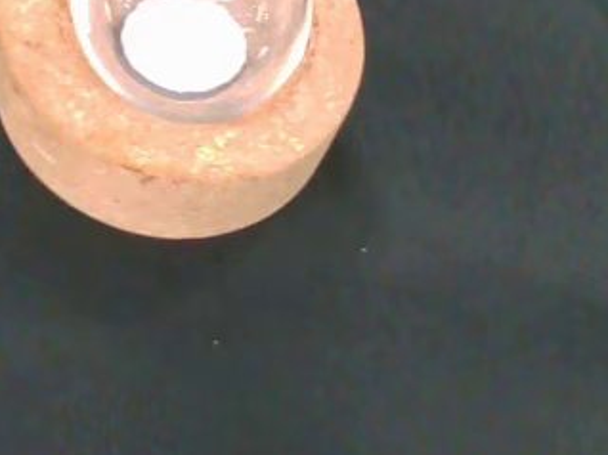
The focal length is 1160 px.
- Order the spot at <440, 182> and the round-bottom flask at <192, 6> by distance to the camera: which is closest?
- the round-bottom flask at <192, 6>
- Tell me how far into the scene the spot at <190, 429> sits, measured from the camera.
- about 24.1 centimeters
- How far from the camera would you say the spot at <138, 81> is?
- about 23.7 centimeters
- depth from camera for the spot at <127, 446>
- about 23.6 centimeters
